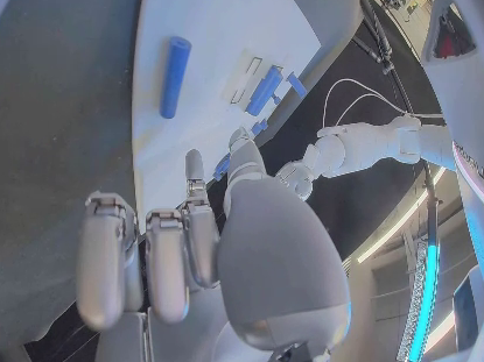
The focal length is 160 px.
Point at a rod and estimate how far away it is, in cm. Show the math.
Position in the image: (174, 77)
Opposite edges: (167, 118), (181, 38)
Size in the image = √((181 - 167)² + (118 - 38)²) = 81 px
Real size ≈ 4.9 cm
Depth = focal length · real size / size in the image = 160 · 4.9 / 81 = 9.7 cm
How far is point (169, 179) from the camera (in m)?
0.239
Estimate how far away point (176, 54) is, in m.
0.078
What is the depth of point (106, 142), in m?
0.100
